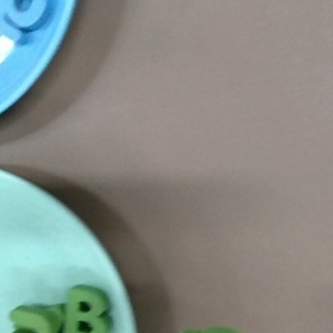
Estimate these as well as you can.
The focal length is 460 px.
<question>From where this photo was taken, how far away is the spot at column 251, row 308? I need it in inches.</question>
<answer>Approx. 9.8 inches.</answer>
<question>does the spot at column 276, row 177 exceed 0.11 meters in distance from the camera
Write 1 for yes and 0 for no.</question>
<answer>1</answer>
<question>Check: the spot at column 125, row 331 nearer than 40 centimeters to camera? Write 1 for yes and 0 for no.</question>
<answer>1</answer>
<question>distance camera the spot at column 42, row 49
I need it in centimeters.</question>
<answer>Approx. 25.6 centimeters.</answer>
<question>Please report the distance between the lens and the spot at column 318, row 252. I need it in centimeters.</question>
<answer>Approx. 23.8 centimeters.</answer>
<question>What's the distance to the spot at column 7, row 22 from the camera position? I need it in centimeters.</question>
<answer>Approx. 25.8 centimeters.</answer>
